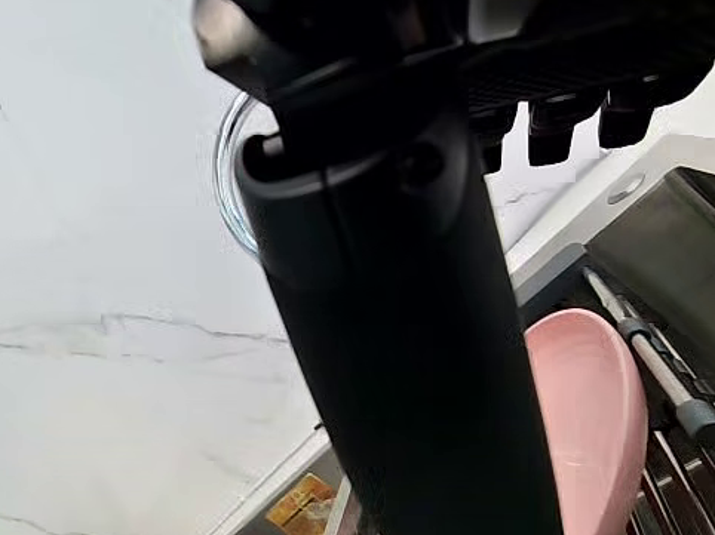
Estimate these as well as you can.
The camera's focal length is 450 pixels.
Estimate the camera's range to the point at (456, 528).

0.058 m

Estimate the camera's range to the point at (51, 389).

0.562 m

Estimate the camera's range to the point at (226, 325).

0.549 m

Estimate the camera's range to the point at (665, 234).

0.313 m

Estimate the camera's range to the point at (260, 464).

0.605 m

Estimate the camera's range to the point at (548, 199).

0.522 m

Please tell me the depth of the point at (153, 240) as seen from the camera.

0.519 m

